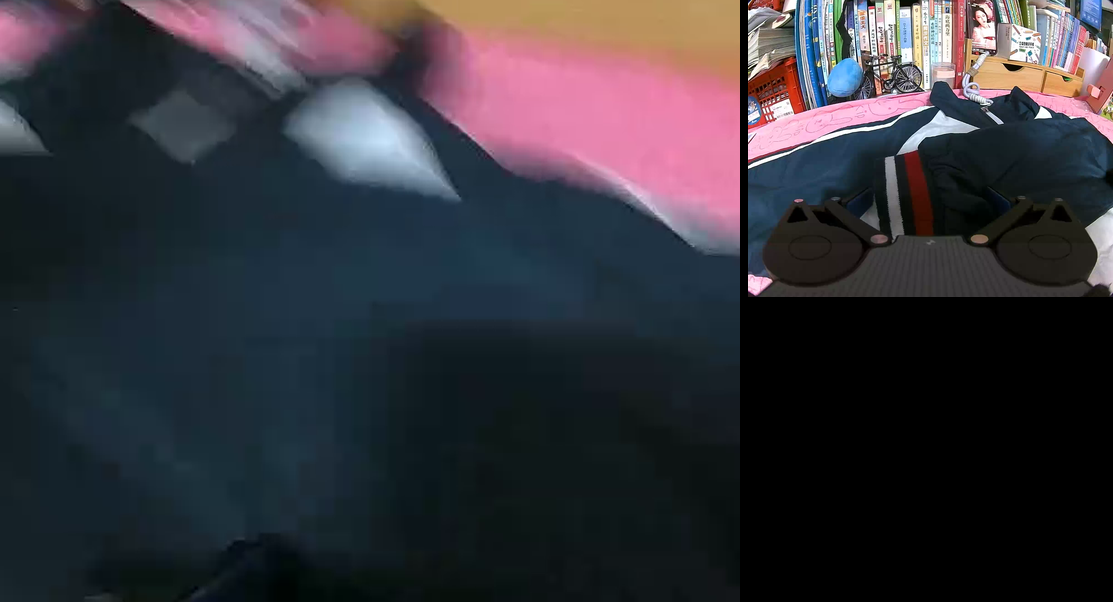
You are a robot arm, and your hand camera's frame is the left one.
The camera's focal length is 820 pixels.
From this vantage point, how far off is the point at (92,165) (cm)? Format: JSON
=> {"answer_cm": 29.8}
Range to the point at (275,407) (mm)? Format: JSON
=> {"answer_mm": 194}
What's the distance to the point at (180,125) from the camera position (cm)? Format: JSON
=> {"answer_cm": 32.4}
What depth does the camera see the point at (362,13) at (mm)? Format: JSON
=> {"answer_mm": 412}
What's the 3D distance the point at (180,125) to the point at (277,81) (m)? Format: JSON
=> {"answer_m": 0.050}
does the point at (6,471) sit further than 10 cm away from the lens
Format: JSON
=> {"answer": true}
